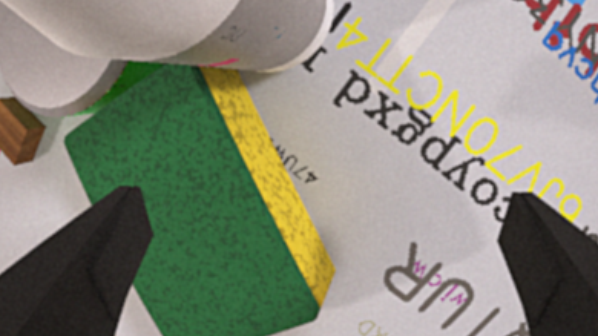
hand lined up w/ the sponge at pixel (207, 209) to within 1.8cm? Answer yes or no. no
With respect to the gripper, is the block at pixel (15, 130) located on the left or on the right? Left, that's it.
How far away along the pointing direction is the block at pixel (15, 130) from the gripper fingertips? Around 7.5cm to go.
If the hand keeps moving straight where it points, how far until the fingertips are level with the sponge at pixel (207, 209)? Estimated 2.4cm.
